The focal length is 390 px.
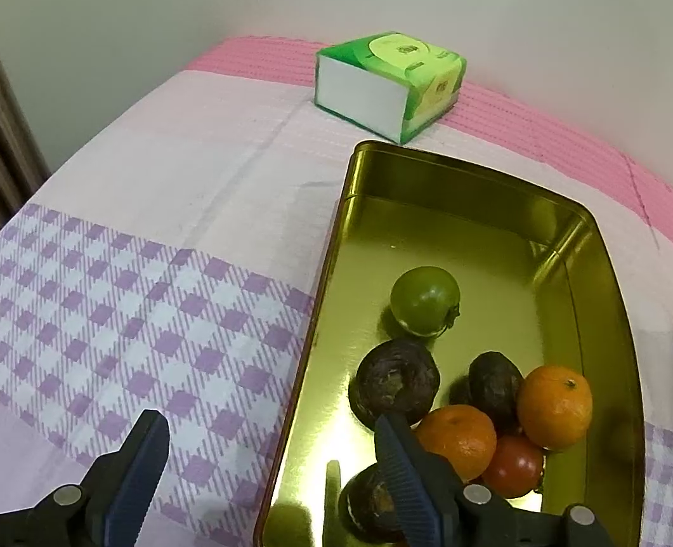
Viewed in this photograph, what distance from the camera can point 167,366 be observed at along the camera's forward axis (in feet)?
0.594

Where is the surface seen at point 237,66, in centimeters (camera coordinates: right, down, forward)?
(-10.5, -24.7, 40.6)

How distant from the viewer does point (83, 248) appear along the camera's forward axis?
22.1 cm

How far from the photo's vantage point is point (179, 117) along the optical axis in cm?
32.5

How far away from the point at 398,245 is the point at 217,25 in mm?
468

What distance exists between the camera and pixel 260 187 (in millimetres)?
268

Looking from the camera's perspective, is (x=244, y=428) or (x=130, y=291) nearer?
(x=244, y=428)

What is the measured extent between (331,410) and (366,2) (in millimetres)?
475

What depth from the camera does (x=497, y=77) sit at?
43.4 cm

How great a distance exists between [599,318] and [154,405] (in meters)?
0.260

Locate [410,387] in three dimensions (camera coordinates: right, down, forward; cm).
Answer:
(3.3, 4.9, 16.4)

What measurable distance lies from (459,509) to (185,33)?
655mm

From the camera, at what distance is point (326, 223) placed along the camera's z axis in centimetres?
25.3

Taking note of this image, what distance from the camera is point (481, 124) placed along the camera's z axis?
37.9cm

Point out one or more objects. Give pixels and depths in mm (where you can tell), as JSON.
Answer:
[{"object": "gold tin tray", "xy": [318, 323]}, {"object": "green tissue box", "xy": [391, 79], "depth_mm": 287}]

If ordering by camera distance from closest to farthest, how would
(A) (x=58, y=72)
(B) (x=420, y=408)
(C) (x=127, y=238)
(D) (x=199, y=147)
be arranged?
(B) (x=420, y=408)
(C) (x=127, y=238)
(D) (x=199, y=147)
(A) (x=58, y=72)

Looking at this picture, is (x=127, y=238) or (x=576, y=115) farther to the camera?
(x=576, y=115)

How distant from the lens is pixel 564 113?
0.427 m
